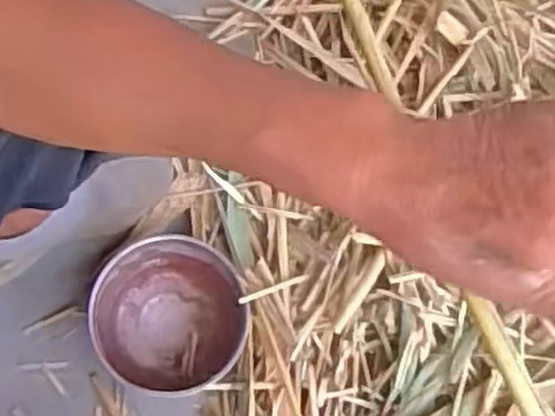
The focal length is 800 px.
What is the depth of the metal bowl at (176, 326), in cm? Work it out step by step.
Edges: (169, 234), (168, 397)
Actual span: about 17.2 cm
Apparent span = sqrt((169 - 168)^2 + (397 - 234)^2) = 163 px
Depth = focal length * actual span / apparent span = 800 * 17.2 / 163 = 84.4 cm
